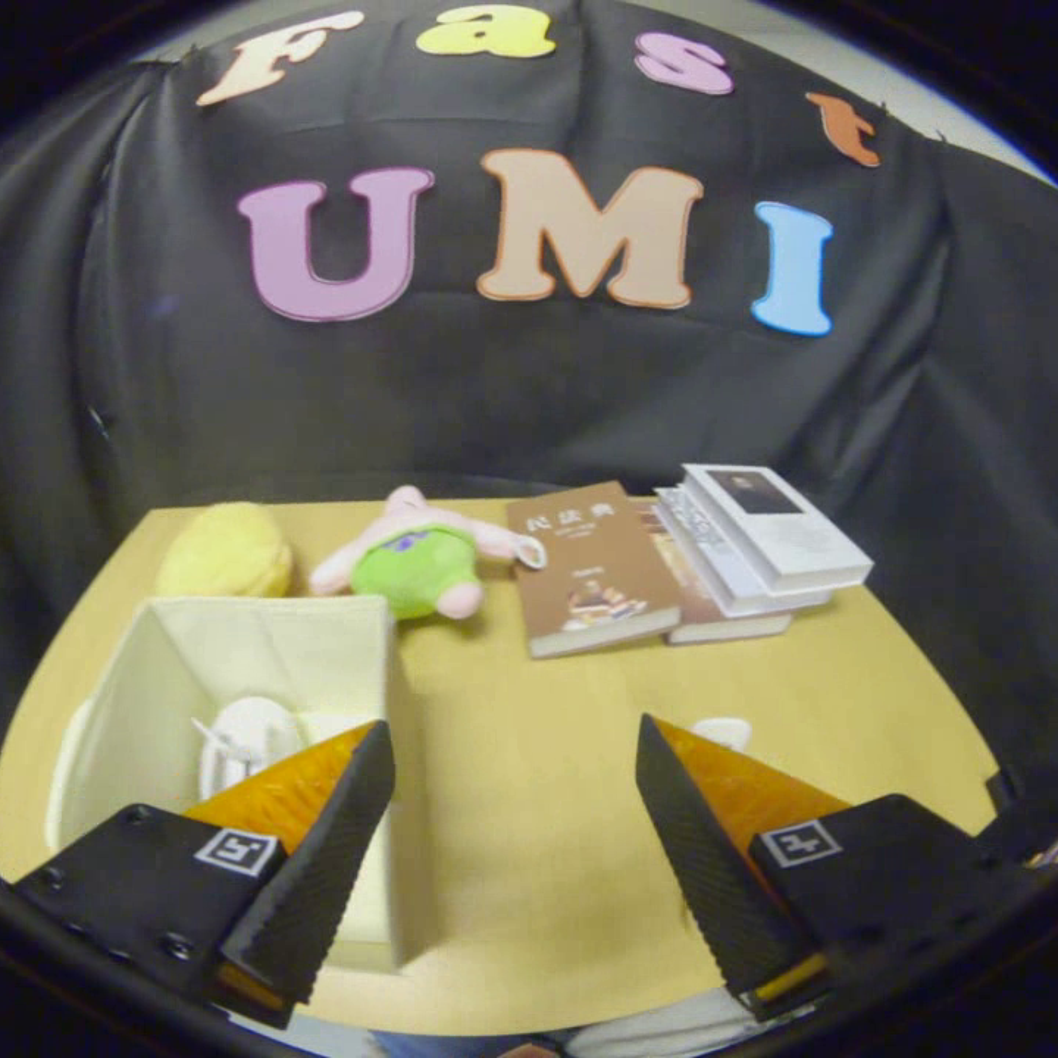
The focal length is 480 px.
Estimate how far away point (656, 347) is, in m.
0.708
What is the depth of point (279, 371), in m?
0.669
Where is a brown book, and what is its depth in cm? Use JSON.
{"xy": [592, 570], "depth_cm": 53.6}
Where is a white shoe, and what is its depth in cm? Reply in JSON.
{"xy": [247, 742], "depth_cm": 30.7}
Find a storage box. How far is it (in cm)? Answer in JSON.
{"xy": [332, 647], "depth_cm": 33.4}
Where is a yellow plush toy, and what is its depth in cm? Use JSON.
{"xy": [225, 553], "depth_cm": 47.0}
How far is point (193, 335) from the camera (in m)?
0.591
